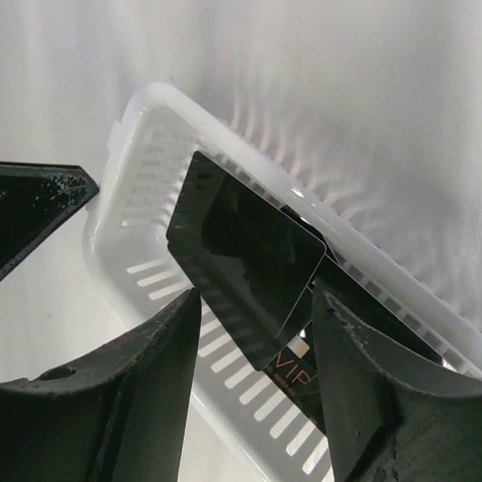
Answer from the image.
How far do the fingertips need to slide left or right to match up with the white translucent slotted tray at (162, 128) in millimetres?
Answer: left 44 mm
How far ahead of the fingertips is the white translucent slotted tray at (162, 128), measured along the gripper's pointing direction in millimetres?
Answer: ~79 mm
